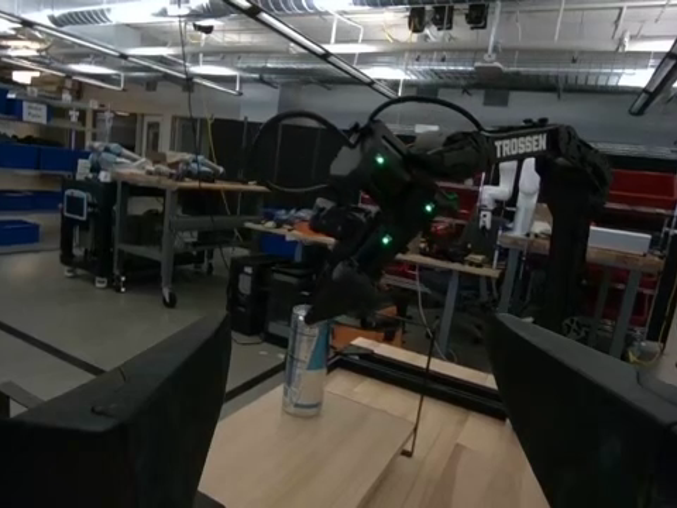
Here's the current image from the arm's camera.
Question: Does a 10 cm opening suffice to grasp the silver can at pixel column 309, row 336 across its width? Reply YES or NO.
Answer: YES

